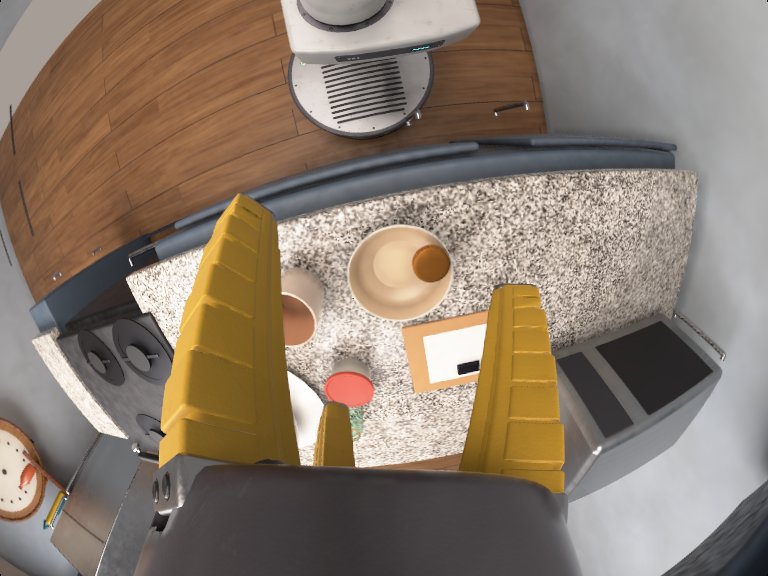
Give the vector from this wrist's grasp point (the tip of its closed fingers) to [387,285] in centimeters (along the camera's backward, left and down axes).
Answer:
(-38.2, -1.4, -2.0)

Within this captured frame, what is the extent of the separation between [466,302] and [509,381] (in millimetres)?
487

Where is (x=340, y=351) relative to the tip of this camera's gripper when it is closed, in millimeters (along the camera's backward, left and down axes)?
(-459, 84, 118)

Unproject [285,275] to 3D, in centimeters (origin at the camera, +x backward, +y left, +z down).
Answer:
(-46.7, 16.6, -2.1)

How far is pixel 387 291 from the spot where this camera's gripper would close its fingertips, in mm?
382

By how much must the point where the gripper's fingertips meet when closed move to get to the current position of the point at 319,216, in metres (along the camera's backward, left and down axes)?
(-0.327, 0.099, -0.134)

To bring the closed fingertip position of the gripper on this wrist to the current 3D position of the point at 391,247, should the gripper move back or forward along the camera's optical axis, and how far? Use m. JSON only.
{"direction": "forward", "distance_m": 0.349}

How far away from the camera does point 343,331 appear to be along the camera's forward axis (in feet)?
1.868

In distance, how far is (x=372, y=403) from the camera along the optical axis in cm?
67.4

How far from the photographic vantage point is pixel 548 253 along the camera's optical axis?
0.501m

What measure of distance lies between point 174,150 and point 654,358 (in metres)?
2.126

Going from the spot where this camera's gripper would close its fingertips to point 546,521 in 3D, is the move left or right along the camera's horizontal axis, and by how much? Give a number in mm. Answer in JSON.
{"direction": "right", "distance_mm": 30}

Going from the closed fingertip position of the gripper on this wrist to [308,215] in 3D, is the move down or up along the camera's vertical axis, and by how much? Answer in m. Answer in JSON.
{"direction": "up", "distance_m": 0.138}

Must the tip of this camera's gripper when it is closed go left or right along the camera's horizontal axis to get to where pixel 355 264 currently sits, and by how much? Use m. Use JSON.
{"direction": "left", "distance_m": 0.039}

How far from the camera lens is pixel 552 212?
462 millimetres

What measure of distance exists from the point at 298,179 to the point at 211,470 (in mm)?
580

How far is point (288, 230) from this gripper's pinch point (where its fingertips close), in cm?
38.8

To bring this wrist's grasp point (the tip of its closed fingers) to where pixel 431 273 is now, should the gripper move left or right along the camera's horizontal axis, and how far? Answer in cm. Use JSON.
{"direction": "right", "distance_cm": 8.0}

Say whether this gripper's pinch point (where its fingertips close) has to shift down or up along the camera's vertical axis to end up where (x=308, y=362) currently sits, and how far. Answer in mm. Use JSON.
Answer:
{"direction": "down", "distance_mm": 149}

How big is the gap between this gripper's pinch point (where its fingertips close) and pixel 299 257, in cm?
39.3
